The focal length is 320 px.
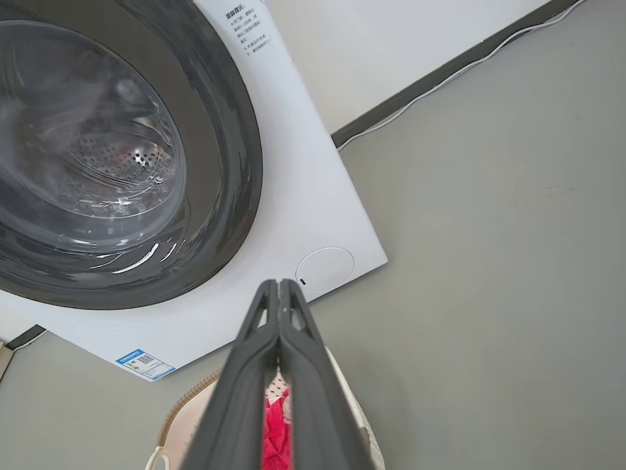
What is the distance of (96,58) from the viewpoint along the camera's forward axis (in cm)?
32.4

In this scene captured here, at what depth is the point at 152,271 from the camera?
444mm

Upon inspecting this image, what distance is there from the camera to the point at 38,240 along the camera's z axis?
0.417 m

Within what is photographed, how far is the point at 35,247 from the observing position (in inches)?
16.36

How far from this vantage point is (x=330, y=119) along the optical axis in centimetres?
86.7

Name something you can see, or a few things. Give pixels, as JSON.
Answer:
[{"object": "basket", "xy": [181, 410]}]

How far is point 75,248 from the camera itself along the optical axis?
43.3 cm

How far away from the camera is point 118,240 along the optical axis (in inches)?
17.18

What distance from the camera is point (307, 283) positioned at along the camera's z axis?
0.563 m
